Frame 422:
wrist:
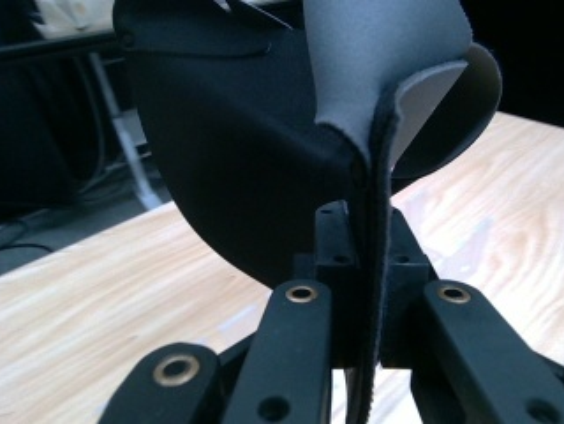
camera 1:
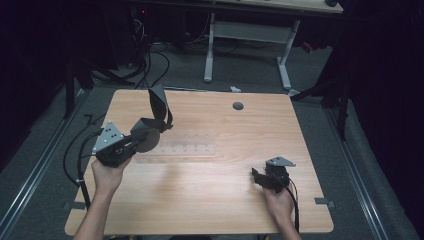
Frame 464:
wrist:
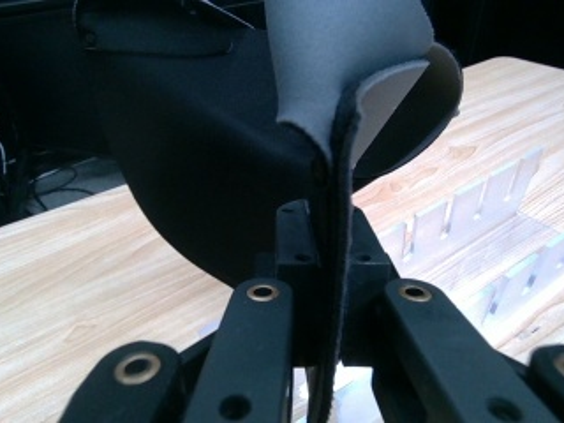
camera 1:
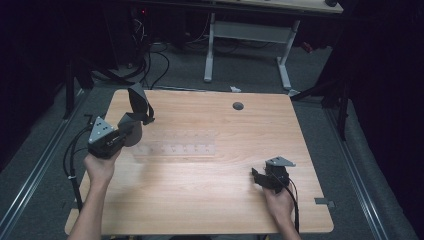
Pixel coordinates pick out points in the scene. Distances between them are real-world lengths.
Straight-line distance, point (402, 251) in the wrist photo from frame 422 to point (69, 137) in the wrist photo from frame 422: 183.0 centimeters.
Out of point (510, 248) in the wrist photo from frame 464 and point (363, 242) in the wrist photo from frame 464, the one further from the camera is point (510, 248) in the wrist photo from frame 464.
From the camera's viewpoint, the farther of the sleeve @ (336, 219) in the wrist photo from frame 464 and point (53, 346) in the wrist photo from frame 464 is point (53, 346) in the wrist photo from frame 464.
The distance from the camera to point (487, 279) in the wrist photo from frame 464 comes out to 28.8 centimeters.
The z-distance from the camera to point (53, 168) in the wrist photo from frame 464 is 174.3 centimeters.
